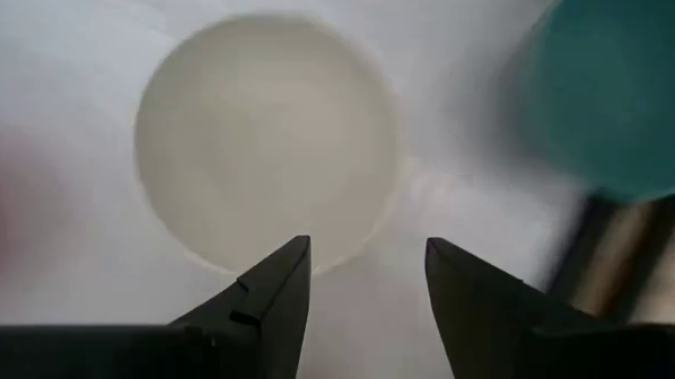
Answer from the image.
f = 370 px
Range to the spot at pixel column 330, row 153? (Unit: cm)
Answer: 26.8 centimeters
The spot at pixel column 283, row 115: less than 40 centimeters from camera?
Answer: yes
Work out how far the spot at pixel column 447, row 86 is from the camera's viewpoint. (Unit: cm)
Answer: 28.0 centimeters
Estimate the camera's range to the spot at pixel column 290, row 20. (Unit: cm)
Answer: 26.5 centimeters
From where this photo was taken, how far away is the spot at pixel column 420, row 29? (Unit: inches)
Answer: 10.9 inches
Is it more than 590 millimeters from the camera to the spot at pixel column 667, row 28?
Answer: no
